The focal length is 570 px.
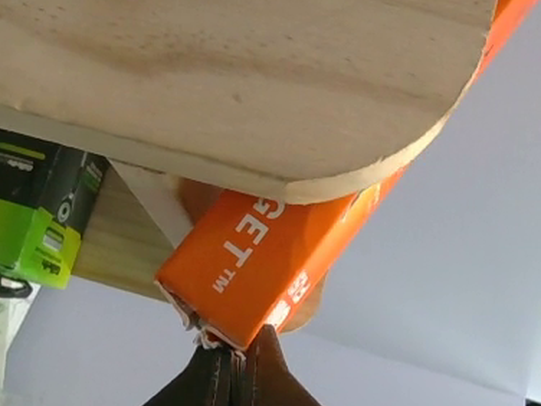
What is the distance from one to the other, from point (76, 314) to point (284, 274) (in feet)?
3.419

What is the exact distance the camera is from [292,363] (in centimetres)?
103.2

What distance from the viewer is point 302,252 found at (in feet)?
0.383

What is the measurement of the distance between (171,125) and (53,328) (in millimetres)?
1054

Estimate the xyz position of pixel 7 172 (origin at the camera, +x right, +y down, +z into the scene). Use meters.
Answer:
(-0.185, -0.021, 0.399)

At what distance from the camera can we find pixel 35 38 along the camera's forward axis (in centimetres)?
10.7

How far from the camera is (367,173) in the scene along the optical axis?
0.101 metres

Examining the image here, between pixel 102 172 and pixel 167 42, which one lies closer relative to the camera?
pixel 167 42

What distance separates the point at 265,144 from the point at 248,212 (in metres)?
0.023

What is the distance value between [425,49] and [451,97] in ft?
0.033

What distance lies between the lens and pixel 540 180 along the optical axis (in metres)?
0.574

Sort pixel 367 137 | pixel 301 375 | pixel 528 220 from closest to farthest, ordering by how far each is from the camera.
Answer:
pixel 367 137 < pixel 528 220 < pixel 301 375

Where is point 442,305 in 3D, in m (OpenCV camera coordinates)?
(0.260, 0.156, 0.840)

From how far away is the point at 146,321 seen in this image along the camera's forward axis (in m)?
1.066

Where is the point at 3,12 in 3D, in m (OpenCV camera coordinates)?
(-0.050, -0.035, 0.108)

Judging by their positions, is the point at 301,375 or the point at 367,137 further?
the point at 301,375

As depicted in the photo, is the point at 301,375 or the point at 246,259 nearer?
the point at 246,259

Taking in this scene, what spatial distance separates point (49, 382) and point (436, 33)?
1.045 meters

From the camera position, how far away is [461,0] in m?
0.109

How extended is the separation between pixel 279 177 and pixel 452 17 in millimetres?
44

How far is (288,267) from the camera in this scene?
0.116 metres

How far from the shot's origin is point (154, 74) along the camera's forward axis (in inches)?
4.11

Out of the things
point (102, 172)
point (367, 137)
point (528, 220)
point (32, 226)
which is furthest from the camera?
point (528, 220)
